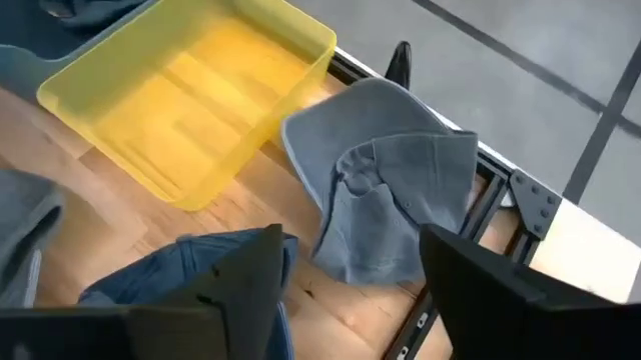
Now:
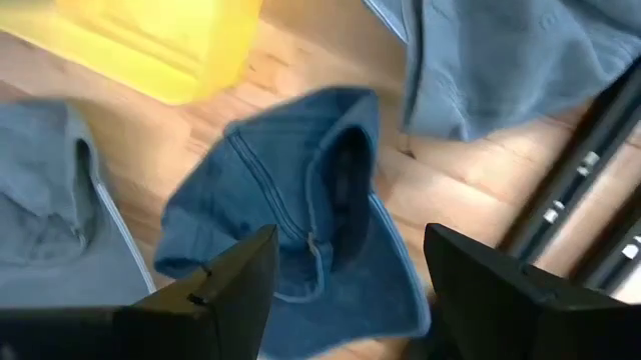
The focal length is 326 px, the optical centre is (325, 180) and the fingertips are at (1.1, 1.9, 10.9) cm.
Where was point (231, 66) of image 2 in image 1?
[205, 198]
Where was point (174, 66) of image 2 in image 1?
[159, 187]
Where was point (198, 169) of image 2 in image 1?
[138, 263]
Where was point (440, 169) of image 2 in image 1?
[329, 310]
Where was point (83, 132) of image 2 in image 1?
[64, 204]
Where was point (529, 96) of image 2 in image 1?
[387, 263]
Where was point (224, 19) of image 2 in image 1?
[212, 170]
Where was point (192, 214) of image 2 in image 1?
[112, 298]
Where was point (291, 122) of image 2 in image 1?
[236, 242]
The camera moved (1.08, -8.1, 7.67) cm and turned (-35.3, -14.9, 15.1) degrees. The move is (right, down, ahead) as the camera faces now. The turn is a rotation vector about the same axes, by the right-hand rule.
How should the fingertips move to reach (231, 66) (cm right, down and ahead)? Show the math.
Same point in image 1: (205, 198)
Lens distortion: small
Corrected for the turn = (205, 198) rotated by (35.3, 14.9, -15.1) degrees = (267, 7)
Disparity in y = 7 - 66 = -59 px
Pixels from centre = 7 - 180 = -173 px
Depth = (focal length * move down - pixels from centre * move ahead) / disparity = (326 * (-8.1) - (-173) * 7.67) / (-59) = (-2640.6 - (-1326.91)) / (-59) = -1313.69 / (-59) = 22.3 cm
Right of the camera = (x - centre x) * depth / focal length = (231 - 325) * 22.3 / 326 = -6.4 cm
Down from the camera = (y - centre y) * depth / focal length = (66 - 180) * 22.3 / 326 = -7.8 cm
Offset = (right, down, depth) - fingertips = (-6.4, -7.8, 22.3) - (1.1, 1.9, 10.9) = (-7.5, -9.7, 11.4) cm
Would closing now pinch that exact spot? no
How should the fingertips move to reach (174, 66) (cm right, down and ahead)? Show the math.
Same point in image 1: (159, 187)
Lens distortion: small
Corrected for the turn = (159, 187) rotated by (35.3, 14.9, -15.1) degrees = (220, 11)
Disparity in y = 11 - 66 = -55 px
Pixels from centre = 11 - 180 = -169 px
Depth = (focal length * move down - pixels from centre * move ahead) / disparity = (326 * (-8.1) - (-169) * 7.67) / (-55) = (-2640.6 - (-1296.23)) / (-55) = -1344.37 / (-55) = 24.4 cm
Right of the camera: about -11.4 cm
Down from the camera: about -8.7 cm
Offset = (right, down, depth) - fingertips = (-11.4, -8.7, 24.4) - (1.1, 1.9, 10.9) = (-12.5, -10.6, 13.5) cm
Would closing now pinch that exact spot? no
